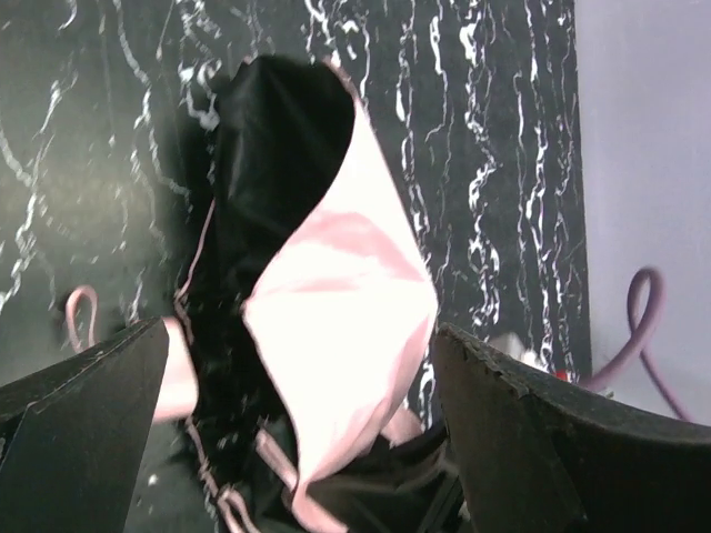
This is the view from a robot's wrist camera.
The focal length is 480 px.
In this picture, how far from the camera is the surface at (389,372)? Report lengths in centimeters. Around 28.0 centimeters.
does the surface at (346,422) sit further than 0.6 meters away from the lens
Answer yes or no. No.
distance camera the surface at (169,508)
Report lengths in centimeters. Around 28.1 centimeters.
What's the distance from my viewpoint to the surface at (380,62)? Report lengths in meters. Around 0.406 meters.
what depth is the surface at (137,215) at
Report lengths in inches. Around 10.6 inches.
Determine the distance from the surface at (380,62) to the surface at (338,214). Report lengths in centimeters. Around 21.1 centimeters.
